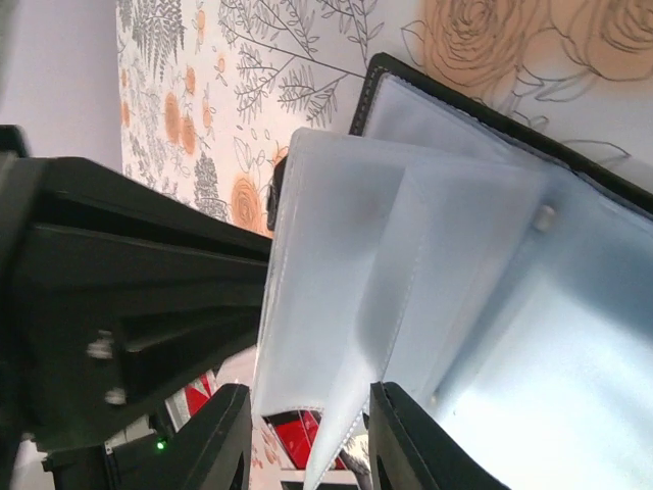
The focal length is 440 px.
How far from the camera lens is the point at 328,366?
12.6cm

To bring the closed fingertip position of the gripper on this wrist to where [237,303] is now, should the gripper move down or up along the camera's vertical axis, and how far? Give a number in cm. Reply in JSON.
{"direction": "up", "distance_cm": 1.9}

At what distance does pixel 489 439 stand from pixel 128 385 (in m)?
0.107

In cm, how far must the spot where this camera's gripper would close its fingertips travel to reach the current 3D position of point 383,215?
4.5

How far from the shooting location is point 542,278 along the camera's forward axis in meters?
0.112

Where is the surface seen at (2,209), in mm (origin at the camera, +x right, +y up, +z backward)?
(-74, 8, -96)

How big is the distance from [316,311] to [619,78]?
87 millimetres

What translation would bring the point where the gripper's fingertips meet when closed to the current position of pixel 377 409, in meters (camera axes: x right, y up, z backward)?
(0.012, 0.003, 0.012)

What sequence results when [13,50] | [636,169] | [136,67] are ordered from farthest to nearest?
1. [13,50]
2. [136,67]
3. [636,169]

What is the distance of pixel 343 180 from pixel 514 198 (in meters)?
0.045

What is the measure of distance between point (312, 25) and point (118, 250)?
0.130m

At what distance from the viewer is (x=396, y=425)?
0.236 feet

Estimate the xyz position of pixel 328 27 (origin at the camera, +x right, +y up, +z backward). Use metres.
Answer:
(0.000, 0.086, -0.173)

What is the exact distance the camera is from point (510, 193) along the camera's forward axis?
11.1cm

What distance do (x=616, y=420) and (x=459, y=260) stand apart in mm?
49

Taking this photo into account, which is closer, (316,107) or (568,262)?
(568,262)

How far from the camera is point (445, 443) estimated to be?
2.54 inches

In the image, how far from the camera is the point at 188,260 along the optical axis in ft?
0.359

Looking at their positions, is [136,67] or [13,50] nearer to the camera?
[136,67]

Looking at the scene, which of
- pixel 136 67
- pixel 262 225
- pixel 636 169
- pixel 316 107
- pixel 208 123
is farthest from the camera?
pixel 136 67

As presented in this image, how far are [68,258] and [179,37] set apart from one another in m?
0.273

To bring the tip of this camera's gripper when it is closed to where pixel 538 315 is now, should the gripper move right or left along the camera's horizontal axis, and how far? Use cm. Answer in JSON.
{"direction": "right", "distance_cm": 5.7}

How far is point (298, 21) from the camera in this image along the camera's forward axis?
189 mm

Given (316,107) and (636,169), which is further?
(316,107)

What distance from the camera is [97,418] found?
0.115m

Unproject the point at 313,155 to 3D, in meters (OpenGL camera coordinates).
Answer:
(-0.003, 0.020, -0.099)

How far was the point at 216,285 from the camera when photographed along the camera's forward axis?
0.112 meters
